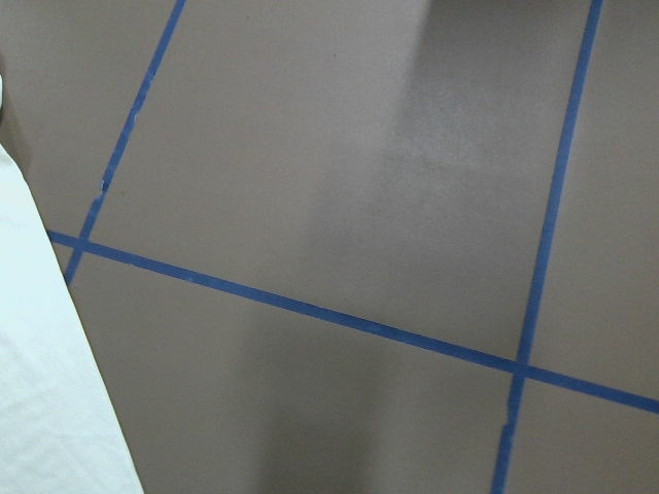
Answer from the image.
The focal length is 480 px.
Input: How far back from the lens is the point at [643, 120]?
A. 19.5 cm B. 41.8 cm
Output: B
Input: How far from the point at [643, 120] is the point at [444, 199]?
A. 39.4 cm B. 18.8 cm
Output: B
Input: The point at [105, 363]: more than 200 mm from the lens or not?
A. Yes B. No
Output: A
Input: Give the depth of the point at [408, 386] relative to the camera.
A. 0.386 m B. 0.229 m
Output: A
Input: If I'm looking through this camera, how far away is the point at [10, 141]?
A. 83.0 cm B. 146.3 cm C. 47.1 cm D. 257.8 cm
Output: C
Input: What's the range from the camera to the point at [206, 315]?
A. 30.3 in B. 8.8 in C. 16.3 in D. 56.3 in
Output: C
